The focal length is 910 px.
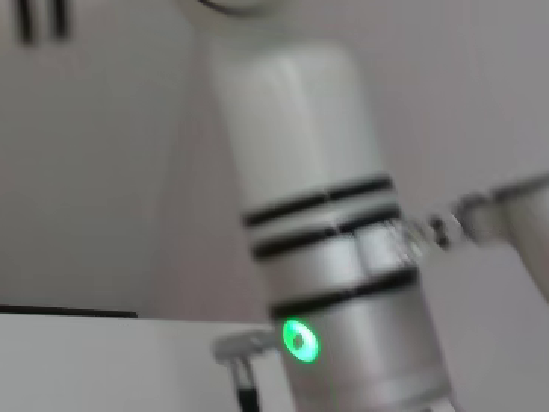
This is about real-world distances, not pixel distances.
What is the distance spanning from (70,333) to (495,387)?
34.6cm

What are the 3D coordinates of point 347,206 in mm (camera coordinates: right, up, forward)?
(29, 0, 363)

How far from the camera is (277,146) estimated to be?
1.212 ft

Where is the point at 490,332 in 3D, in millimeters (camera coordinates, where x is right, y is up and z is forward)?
(170, -99, 732)

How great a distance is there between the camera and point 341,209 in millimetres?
363

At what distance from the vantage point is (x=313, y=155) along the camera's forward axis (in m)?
0.366

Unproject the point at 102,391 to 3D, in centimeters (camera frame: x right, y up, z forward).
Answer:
(-13.3, -14.3, 70.5)

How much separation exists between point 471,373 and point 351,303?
0.433 meters

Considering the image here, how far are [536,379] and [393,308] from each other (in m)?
0.370

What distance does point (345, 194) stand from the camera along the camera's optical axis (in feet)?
1.196

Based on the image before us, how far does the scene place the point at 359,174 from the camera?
0.370 metres

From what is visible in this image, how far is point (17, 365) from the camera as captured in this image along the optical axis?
707 mm

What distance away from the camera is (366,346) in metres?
0.356

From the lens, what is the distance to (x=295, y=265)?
14.39 inches

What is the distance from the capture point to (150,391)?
0.720 metres

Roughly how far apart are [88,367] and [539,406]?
0.345 meters
